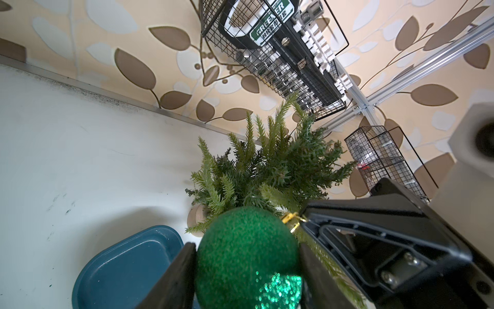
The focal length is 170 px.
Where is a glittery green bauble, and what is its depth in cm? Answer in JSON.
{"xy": [247, 274], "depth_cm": 6.9}
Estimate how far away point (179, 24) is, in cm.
37.6
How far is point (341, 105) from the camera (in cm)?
42.2
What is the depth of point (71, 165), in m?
0.35
